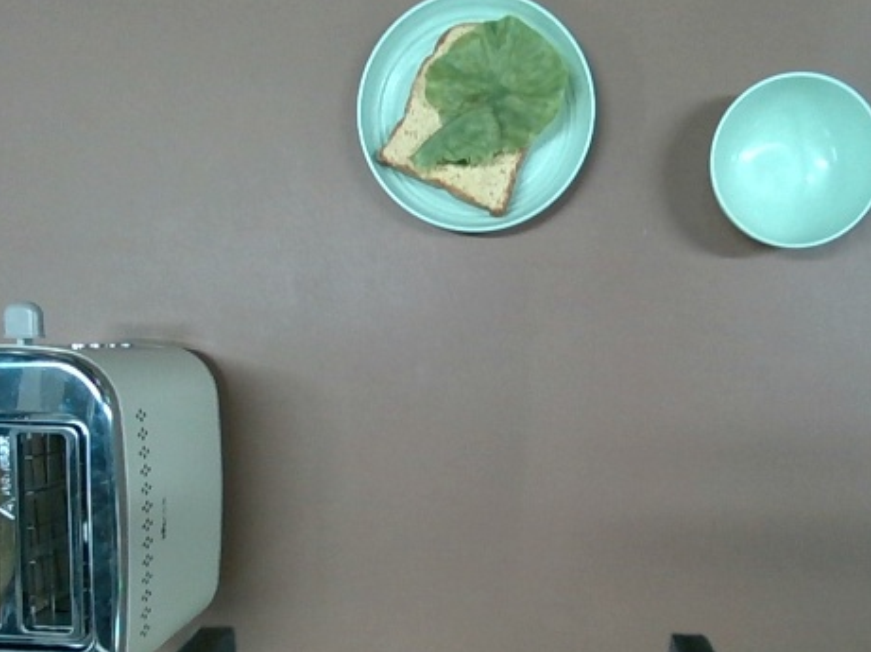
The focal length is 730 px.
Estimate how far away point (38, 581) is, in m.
0.518
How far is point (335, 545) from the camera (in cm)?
67.1
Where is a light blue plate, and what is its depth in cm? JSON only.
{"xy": [558, 152], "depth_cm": 62.0}
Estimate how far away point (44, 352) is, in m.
0.493
